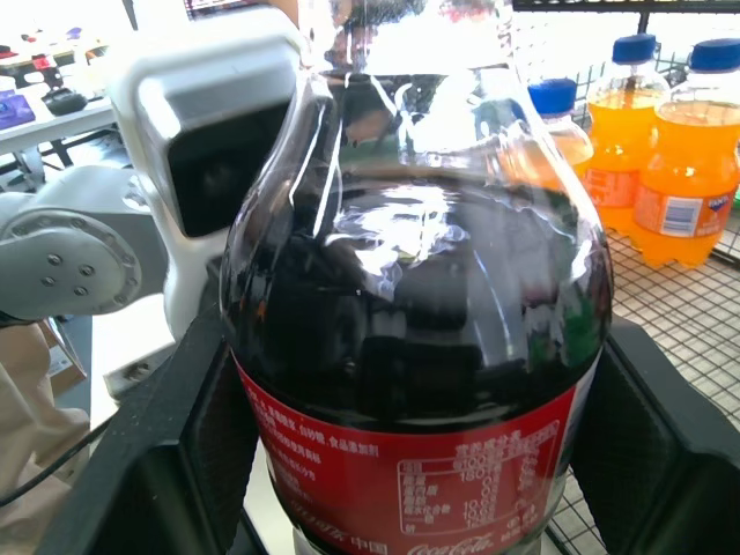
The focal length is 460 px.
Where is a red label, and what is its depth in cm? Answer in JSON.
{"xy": [460, 491], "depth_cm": 5.9}
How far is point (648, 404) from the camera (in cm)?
6.3
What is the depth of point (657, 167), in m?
0.33
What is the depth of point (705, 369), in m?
0.29
